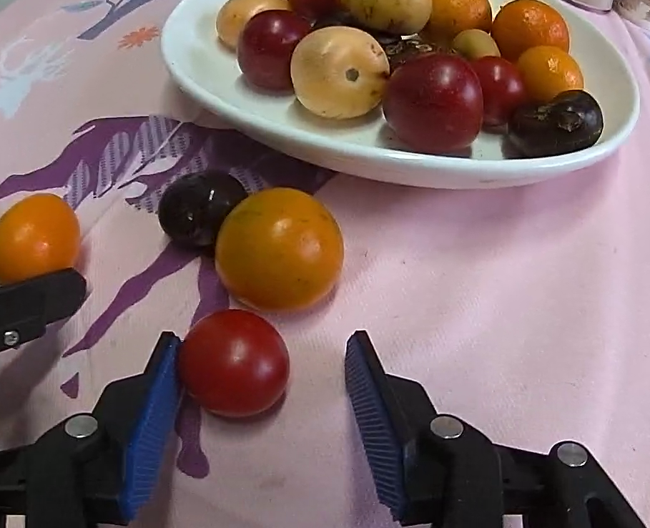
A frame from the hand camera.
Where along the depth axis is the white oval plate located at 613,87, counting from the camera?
~0.181 m
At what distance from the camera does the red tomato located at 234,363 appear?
~0.107 m
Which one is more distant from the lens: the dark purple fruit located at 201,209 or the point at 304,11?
The point at 304,11
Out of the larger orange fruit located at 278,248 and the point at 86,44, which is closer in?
The larger orange fruit located at 278,248
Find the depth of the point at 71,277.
~0.130 m
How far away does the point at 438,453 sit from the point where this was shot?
~0.075 m
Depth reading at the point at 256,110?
~0.188 m
